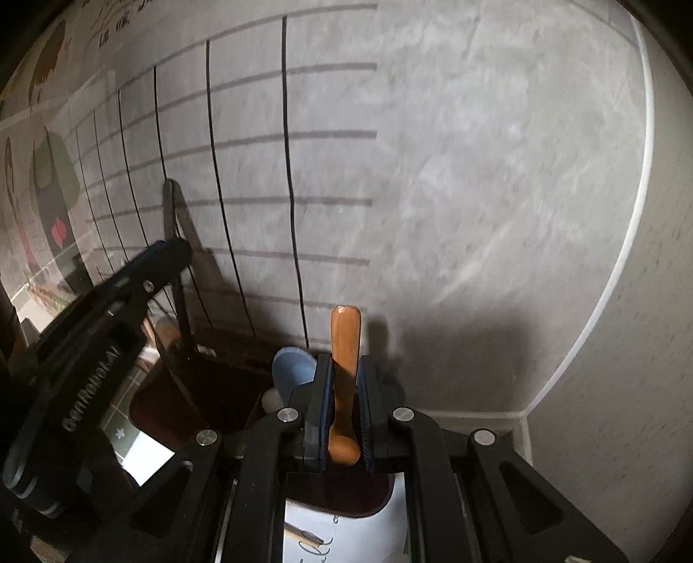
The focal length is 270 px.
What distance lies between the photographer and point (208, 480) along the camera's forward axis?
0.05 meters

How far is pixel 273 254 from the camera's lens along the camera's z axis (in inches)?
5.35

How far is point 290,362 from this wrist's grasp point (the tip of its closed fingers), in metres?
0.04

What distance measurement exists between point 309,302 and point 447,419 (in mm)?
147

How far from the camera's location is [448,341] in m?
0.15

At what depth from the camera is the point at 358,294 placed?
0.460ft

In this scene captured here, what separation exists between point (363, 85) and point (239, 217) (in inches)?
3.45

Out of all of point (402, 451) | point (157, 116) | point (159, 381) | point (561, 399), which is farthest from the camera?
point (159, 381)

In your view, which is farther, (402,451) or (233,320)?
(233,320)

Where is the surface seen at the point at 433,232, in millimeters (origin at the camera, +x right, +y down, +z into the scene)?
(38, -28, 111)

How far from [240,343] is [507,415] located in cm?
22.7

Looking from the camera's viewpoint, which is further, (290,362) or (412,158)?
(290,362)

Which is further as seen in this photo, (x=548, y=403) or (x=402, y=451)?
(x=548, y=403)

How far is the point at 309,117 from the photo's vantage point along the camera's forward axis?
9.1 centimetres

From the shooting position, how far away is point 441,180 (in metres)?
0.10

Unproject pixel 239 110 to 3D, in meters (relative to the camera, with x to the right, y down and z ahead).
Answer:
(-0.048, -0.083, 0.092)

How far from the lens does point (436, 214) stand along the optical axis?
4.19 inches

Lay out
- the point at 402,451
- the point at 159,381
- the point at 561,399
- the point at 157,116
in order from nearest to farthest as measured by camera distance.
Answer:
the point at 402,451
the point at 157,116
the point at 561,399
the point at 159,381

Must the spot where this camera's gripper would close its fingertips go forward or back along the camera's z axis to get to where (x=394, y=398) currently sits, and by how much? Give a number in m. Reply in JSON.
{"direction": "back", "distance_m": 0.042}

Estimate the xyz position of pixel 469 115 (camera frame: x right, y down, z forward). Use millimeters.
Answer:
(47, -69, 78)

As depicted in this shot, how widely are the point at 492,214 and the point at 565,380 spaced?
0.449ft

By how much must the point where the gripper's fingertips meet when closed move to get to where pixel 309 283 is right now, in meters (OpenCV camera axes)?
(-0.021, -0.043, 0.013)

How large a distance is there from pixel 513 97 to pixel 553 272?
0.283 feet

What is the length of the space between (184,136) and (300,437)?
0.478ft

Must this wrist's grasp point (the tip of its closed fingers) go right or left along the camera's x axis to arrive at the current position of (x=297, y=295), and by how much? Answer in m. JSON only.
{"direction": "left", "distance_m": 0.029}

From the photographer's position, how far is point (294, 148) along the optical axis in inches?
3.96

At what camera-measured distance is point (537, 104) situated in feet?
0.21
